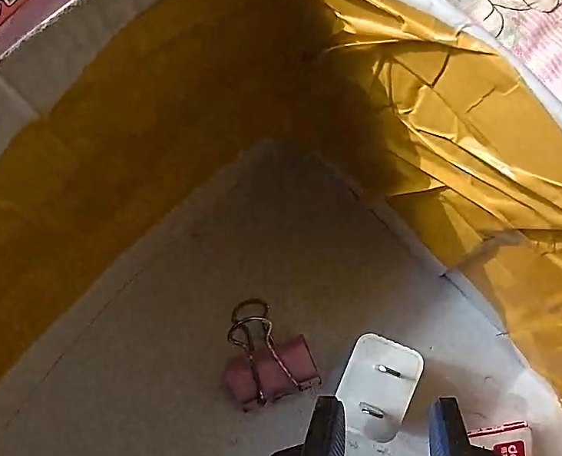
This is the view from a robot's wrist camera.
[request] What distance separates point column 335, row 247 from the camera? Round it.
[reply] 20 centimetres or so.
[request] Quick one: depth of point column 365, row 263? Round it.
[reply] It's 19 centimetres away.
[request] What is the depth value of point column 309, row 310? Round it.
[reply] Roughly 19 centimetres.
